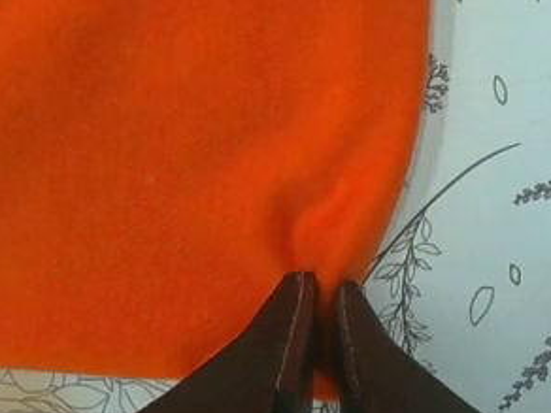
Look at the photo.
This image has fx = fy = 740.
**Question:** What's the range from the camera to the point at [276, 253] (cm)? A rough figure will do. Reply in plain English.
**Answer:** Depth: 15 centimetres.

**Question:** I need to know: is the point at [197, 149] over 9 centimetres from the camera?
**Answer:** yes

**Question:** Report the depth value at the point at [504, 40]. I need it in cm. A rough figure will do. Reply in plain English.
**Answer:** I'd estimate 14 centimetres.

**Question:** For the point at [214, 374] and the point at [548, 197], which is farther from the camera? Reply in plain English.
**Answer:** The point at [548, 197], I'd say.

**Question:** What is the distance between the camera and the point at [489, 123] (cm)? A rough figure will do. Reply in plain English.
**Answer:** Approximately 15 centimetres.

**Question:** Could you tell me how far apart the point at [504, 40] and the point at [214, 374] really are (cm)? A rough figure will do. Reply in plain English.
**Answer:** Looks like 9 centimetres.

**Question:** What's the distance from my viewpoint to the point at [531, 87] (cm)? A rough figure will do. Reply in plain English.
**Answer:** About 14 centimetres from the camera.

